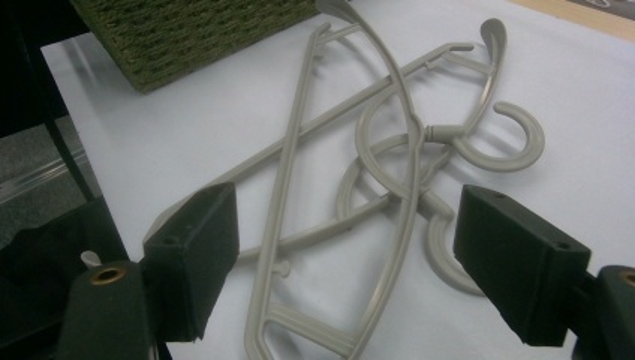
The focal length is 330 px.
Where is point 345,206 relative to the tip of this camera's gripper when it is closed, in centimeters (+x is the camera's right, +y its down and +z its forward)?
(1.1, 1.2, 12.1)

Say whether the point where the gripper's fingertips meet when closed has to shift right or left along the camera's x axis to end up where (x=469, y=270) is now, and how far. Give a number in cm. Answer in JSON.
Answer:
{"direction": "right", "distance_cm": 3.6}

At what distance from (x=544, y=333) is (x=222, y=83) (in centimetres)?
34.3

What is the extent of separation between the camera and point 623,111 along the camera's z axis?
0.28 m

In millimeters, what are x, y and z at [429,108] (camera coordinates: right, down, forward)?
(103, -65, 298)

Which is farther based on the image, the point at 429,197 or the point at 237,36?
the point at 237,36

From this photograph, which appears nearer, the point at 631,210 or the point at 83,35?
the point at 631,210

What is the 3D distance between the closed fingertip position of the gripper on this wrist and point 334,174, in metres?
0.15

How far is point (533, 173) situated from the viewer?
245mm

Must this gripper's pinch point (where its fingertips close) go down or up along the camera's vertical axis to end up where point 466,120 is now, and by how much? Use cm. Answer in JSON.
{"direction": "up", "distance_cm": 5.8}

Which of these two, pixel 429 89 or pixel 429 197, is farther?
pixel 429 89

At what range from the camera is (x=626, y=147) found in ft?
0.83

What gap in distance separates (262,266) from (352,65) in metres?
0.24

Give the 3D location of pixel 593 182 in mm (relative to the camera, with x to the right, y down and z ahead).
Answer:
(202, 2, 236)

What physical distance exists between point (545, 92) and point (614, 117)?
55 mm

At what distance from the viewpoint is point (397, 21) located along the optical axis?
15.62 inches

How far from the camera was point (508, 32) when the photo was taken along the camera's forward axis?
364 mm

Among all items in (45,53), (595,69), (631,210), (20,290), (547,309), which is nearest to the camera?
(547,309)

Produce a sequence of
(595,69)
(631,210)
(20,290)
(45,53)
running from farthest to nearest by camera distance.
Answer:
(45,53), (595,69), (20,290), (631,210)

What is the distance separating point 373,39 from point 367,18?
66 millimetres

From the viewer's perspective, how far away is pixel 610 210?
0.726 ft

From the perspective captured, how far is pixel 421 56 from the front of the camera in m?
0.33

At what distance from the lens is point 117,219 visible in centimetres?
24.9

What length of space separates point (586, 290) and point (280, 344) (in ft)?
0.52

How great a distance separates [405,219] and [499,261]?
138 millimetres

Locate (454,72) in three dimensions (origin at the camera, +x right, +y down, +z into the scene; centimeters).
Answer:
(13.9, -10.8, 32.8)

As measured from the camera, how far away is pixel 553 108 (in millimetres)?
285
